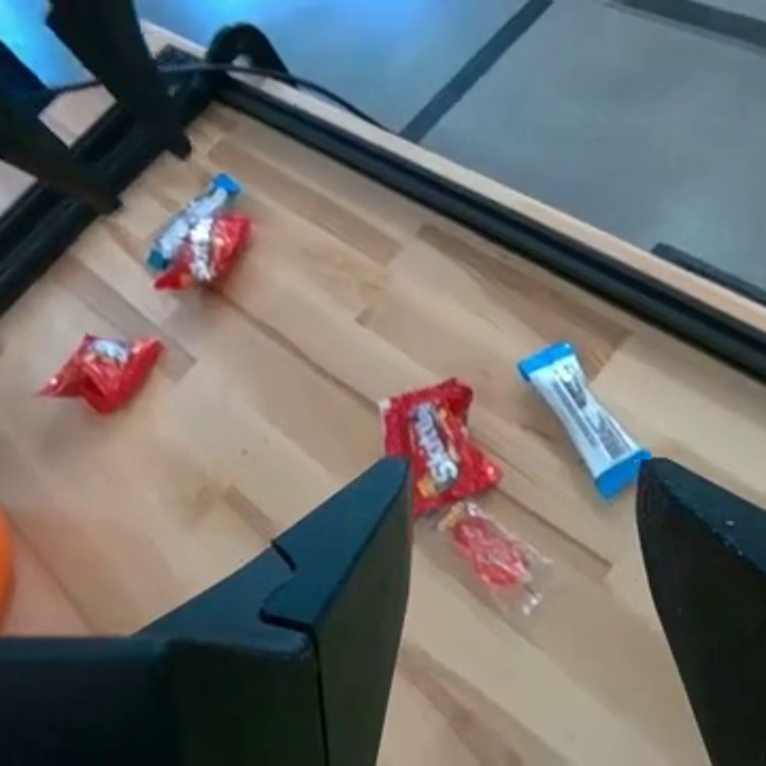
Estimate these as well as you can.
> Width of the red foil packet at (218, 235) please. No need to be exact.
4 cm
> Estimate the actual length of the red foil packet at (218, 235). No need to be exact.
7 cm
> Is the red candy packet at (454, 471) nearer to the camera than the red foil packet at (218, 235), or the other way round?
The red candy packet
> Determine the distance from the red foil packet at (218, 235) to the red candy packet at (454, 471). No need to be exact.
27 cm
